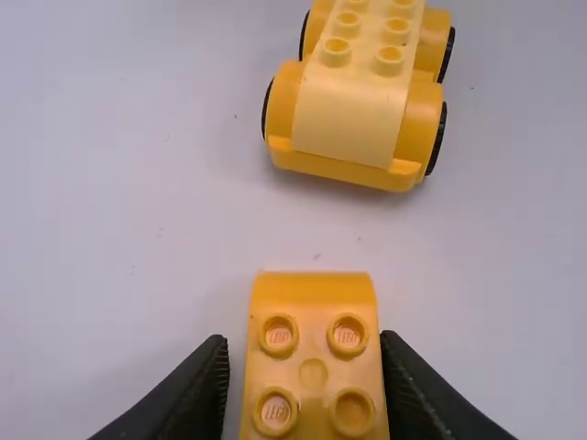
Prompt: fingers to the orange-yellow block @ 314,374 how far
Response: Around 0.5in.

